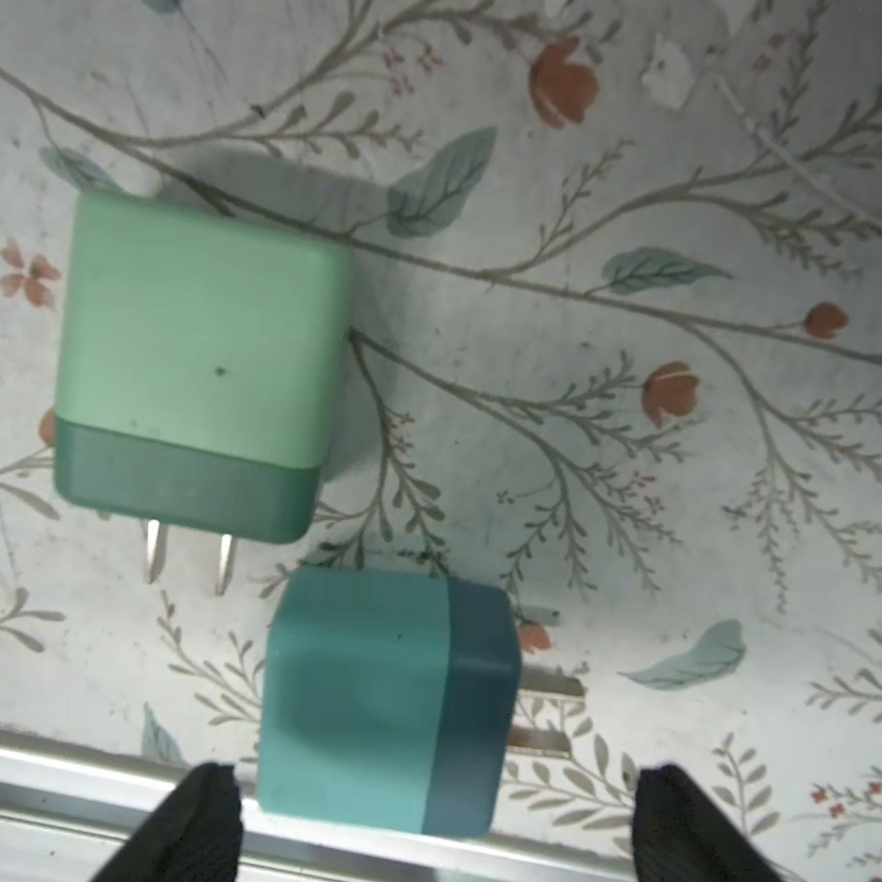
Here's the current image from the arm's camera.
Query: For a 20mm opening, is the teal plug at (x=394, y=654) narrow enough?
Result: no
